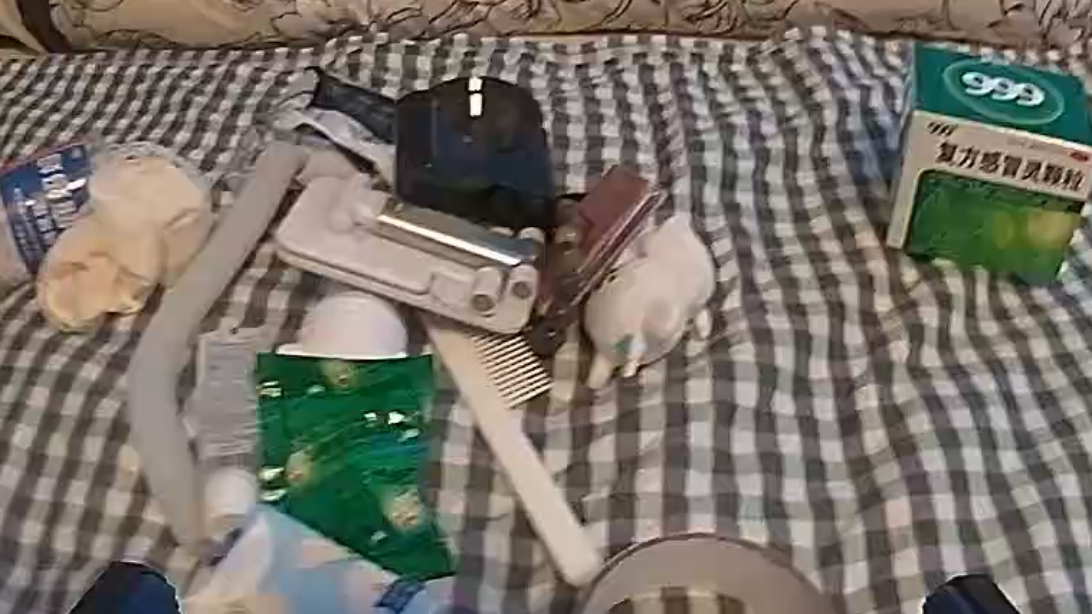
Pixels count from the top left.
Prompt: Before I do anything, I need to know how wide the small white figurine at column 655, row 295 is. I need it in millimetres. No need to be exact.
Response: ~40 mm

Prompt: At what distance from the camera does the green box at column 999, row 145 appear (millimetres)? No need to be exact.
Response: ~350 mm

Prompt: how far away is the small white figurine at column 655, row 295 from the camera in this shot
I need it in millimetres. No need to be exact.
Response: ~339 mm

